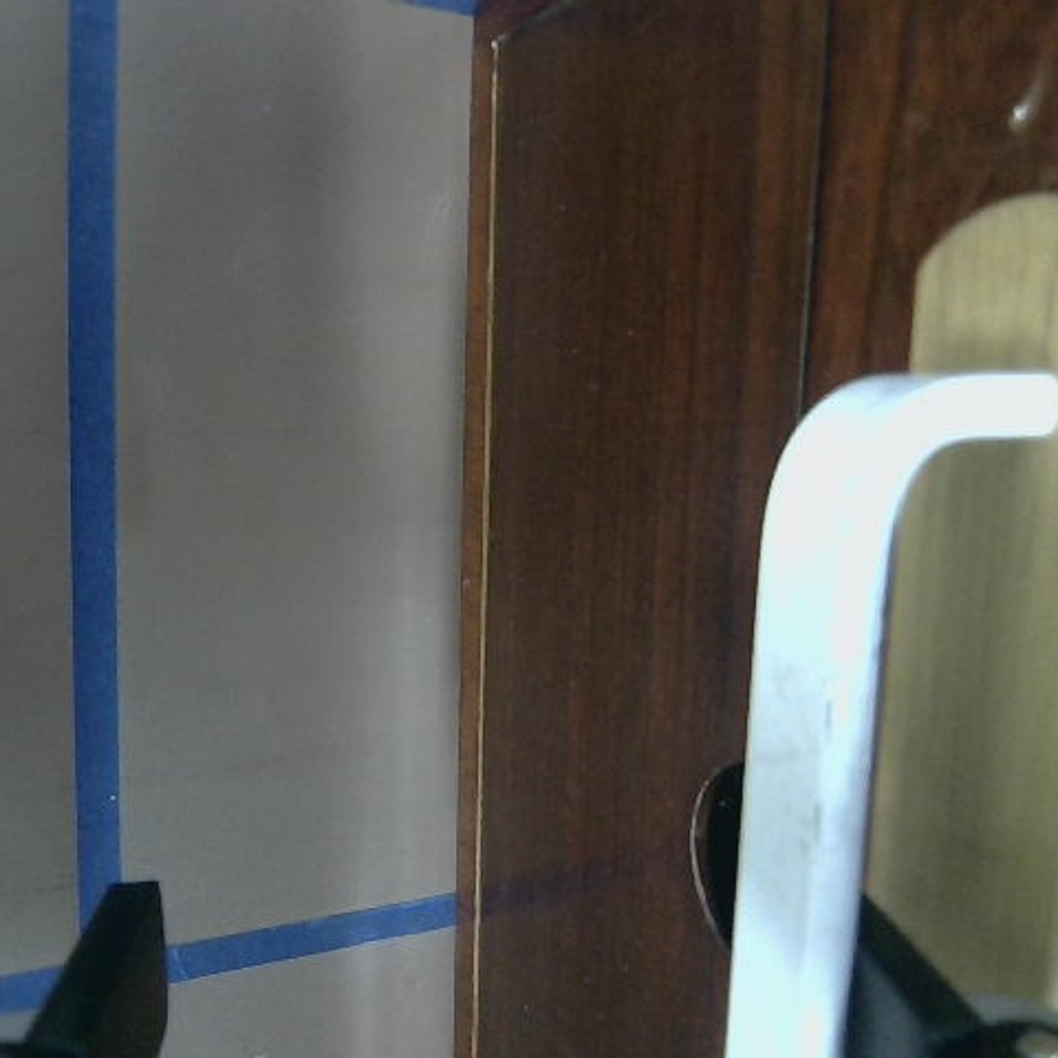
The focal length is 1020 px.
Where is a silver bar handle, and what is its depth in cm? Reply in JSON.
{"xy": [812, 706], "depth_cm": 11.5}
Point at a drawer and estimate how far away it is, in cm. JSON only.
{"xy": [977, 133], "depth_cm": 13.2}
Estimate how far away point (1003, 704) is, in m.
0.123
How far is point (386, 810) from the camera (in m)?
0.273
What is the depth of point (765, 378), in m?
0.169
